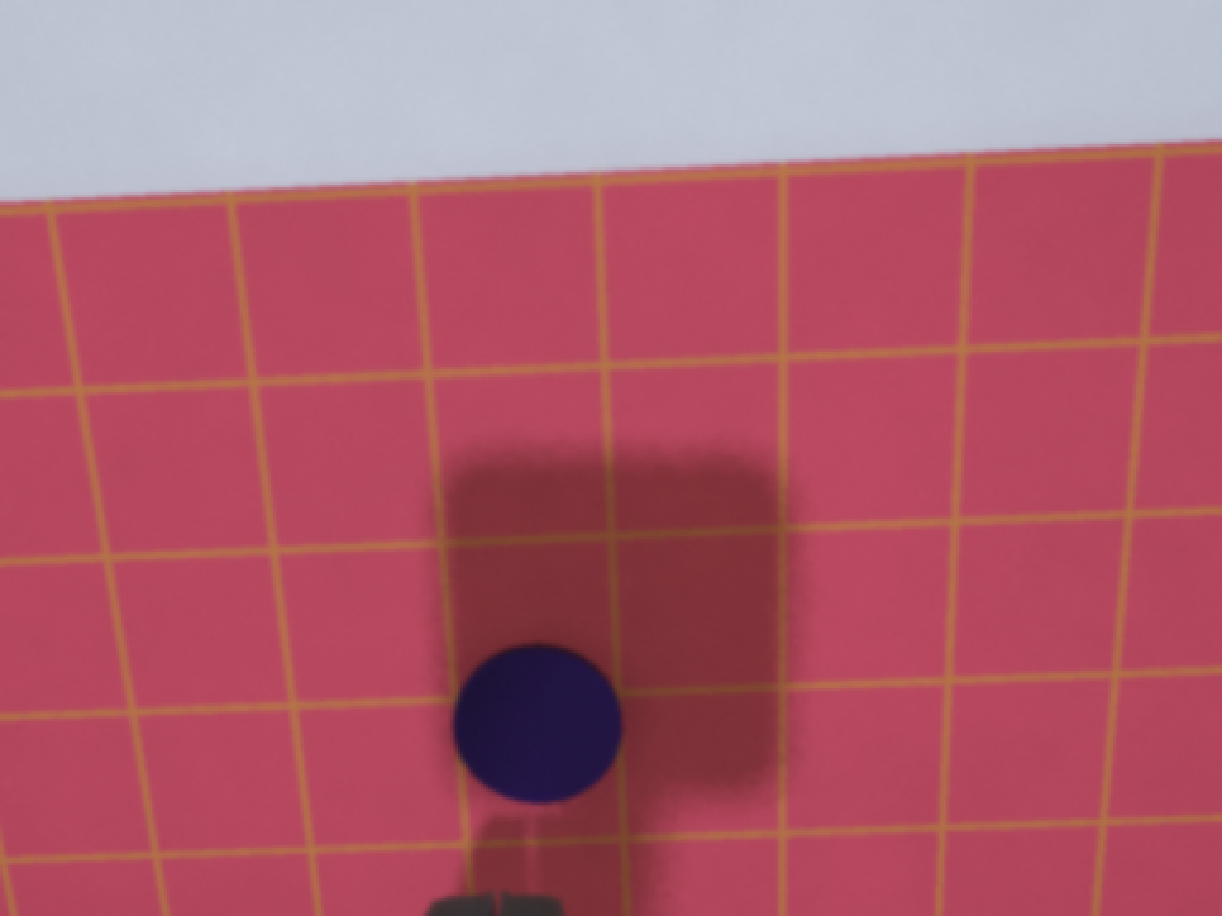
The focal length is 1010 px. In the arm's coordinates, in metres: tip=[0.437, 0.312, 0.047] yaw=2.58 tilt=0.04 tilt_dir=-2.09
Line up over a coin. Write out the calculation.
Coin: pixel (537, 724)
Where the gripper would land: (523, 730)
Error right in the image ≈ 0.002 m
Error up in the image ≈ 0.001 m
Image right, in the arm's axes = (cos(yaw), sin(yaw)) = (cos(2.58), sin(2.58)) = (-0.846, 0.533)
Image up, in the arm's axes = (-sin(yaw), cos(yaw)) = (-0.533, -0.846)
Move = error right * image right + error up * image up = 0.002 * (-0.846, 0.533) + 0.001 * (-0.533, -0.846) = (-0.002, 0.000) m
Target = tip + move = (0.437, 0.312) + (-0.002, 0.000) = (0.435, 0.312) m
Distance to move = sqrt((-0.002)^2 + 0.000^2) = 0.002 m
Already lined up (within 0.02 m)? 0.002 < 0.02, so yes
